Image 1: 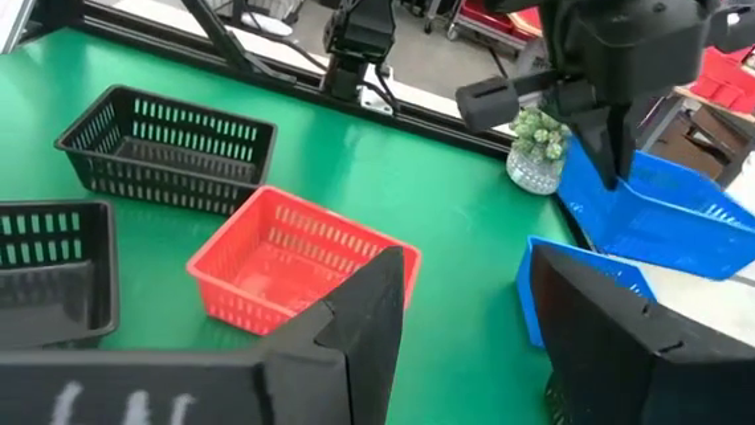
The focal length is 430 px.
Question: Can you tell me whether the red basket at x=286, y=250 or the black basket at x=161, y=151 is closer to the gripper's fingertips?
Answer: red basket

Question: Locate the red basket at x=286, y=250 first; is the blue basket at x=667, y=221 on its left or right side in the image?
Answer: right

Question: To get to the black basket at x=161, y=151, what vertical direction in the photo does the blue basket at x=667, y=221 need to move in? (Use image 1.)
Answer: up

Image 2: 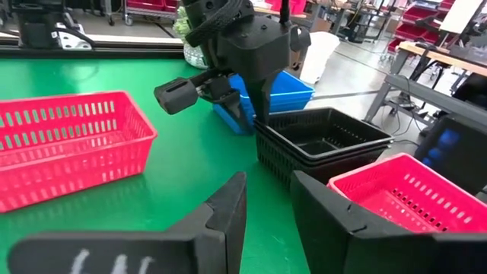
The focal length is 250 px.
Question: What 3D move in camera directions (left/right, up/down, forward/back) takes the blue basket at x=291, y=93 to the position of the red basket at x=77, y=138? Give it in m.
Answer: 0.274 to the left; 0.067 down; 0.076 back

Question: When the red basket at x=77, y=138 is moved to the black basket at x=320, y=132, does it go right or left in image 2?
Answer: right

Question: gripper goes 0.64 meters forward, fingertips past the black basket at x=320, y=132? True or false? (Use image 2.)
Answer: True.

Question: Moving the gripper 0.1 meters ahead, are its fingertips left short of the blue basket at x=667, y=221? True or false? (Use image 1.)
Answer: True.

